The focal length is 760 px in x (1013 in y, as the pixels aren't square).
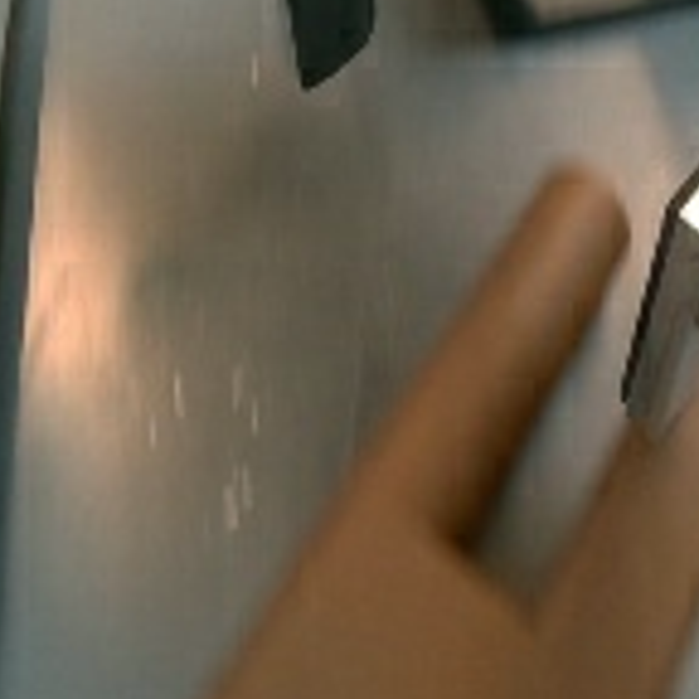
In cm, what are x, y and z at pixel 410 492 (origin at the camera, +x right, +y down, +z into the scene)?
(1.1, 1.8, 13.0)

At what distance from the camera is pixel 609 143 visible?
0.647 ft

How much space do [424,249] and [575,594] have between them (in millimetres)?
84

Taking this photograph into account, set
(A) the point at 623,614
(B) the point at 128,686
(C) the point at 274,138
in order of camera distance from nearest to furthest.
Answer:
(A) the point at 623,614 < (B) the point at 128,686 < (C) the point at 274,138

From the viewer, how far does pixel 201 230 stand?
0.194m

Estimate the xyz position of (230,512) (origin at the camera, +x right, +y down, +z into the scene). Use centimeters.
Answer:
(-2.4, 2.5, 15.8)

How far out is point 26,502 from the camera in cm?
16.4

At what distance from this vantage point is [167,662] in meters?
0.146

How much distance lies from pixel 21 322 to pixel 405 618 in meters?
0.113

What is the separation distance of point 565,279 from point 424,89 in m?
0.080

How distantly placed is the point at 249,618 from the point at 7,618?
4.6 centimetres

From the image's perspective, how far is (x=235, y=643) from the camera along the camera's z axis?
0.146 m

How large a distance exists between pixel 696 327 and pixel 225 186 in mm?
126

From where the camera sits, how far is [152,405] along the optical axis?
17.2cm

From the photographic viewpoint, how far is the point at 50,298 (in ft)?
0.618

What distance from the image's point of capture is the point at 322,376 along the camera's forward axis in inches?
6.76

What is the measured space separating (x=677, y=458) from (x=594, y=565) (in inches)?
0.91

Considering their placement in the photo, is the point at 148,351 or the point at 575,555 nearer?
the point at 575,555

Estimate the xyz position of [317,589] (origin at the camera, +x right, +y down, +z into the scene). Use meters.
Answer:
(-0.005, 0.029, 0.123)

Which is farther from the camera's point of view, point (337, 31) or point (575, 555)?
point (337, 31)

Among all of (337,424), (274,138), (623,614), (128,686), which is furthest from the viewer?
(274,138)

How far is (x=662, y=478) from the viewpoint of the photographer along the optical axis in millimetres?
127

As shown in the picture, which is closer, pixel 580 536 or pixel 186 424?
pixel 580 536
